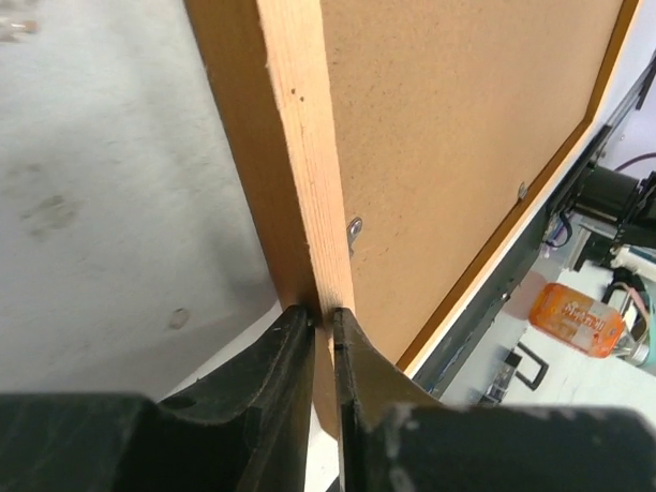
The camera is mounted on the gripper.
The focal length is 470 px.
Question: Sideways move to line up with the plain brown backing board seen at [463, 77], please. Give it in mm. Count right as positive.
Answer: 55

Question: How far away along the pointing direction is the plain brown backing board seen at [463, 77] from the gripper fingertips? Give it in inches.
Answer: 3.7

